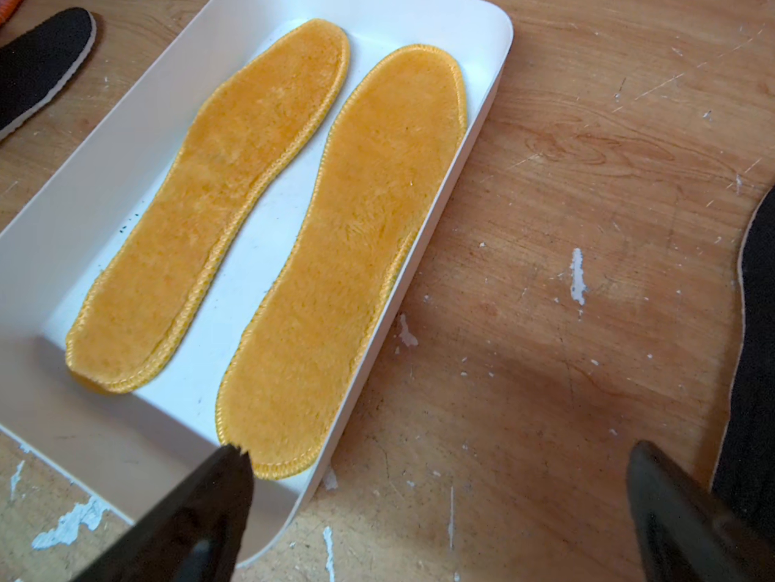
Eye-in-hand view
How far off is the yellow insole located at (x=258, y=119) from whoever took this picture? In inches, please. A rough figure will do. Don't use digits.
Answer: ten inches
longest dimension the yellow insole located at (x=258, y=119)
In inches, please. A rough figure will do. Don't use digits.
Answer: nine inches
